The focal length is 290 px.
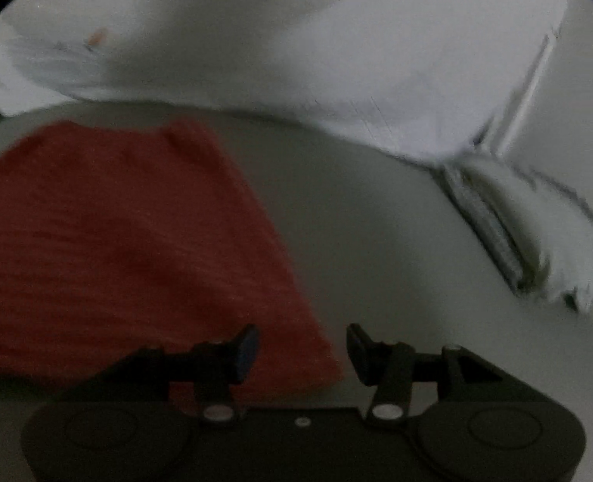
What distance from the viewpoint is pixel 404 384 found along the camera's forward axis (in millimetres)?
64

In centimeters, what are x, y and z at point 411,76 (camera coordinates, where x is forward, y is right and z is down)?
(35.8, 17.0, -25.1)

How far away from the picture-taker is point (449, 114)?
371mm

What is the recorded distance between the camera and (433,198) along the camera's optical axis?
0.344m

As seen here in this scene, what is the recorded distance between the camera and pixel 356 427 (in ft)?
0.157

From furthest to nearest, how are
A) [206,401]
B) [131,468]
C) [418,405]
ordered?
[418,405] > [206,401] > [131,468]

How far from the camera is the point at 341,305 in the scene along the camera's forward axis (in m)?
0.215

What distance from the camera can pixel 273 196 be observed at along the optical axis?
296mm

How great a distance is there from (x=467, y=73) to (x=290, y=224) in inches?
13.75

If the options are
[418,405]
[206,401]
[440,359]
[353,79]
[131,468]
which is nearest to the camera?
[131,468]

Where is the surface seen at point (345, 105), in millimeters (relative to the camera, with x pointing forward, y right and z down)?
(429, 78, -222)

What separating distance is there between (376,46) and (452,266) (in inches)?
12.97

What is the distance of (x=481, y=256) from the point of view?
27.9 centimetres

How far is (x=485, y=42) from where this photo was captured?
0.271 metres

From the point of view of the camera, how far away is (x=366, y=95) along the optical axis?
406 mm

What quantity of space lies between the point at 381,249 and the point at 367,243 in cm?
1.5

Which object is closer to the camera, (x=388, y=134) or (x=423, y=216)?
(x=423, y=216)

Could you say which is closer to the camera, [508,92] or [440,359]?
[440,359]

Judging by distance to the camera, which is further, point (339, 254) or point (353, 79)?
point (353, 79)

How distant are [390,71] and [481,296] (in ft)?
1.116

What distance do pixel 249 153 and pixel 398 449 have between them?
35.9 cm

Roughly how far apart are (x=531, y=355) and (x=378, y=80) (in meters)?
0.418

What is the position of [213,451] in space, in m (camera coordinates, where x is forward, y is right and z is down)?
(0.040, -0.016, 0.038)
